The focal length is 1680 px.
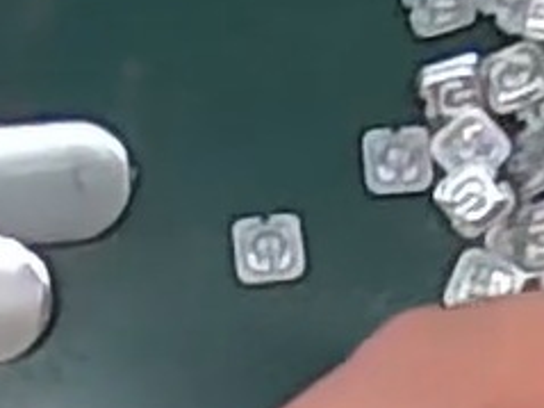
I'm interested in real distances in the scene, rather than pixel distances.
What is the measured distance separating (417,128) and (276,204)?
0.080 feet

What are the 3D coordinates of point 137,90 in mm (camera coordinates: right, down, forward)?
(-21, -18, 260)

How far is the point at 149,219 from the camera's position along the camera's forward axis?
0.836 feet

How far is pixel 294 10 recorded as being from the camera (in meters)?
0.262

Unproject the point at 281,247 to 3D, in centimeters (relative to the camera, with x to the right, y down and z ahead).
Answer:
(0.1, 0.7, 25.3)

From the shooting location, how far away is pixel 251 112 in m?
0.258

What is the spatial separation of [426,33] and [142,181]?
0.049 meters

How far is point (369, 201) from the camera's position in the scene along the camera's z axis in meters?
0.254

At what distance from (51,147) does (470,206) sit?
65mm

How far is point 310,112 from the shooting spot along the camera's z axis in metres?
0.257

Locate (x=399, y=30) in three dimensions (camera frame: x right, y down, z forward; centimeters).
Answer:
(2.0, -2.7, 25.9)

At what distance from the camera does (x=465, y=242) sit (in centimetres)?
25.2

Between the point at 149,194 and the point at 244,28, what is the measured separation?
0.099 ft

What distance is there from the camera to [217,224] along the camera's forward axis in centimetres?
25.4

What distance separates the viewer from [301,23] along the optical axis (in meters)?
0.261

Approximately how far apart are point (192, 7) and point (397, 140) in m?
0.039

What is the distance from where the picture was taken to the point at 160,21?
263 mm
